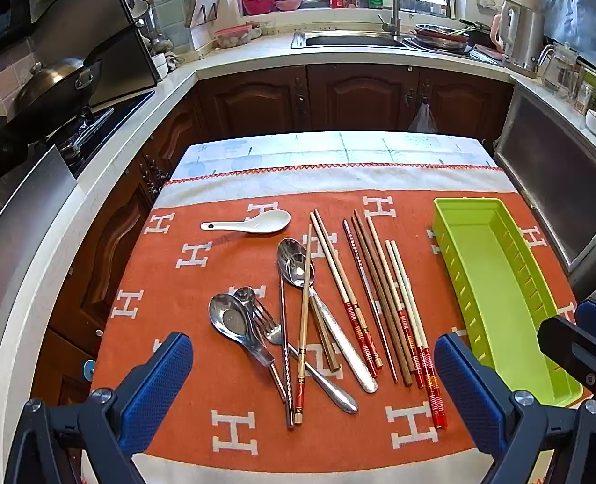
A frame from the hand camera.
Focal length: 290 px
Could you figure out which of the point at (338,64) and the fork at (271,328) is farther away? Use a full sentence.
Seen from the camera, of the point at (338,64) and the fork at (271,328) the further one is the point at (338,64).

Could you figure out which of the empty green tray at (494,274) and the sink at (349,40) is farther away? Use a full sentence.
Seen from the camera, of the empty green tray at (494,274) and the sink at (349,40) the further one is the sink.

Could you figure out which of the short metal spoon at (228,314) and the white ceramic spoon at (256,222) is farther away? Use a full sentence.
Seen from the camera, of the short metal spoon at (228,314) and the white ceramic spoon at (256,222) the further one is the white ceramic spoon.

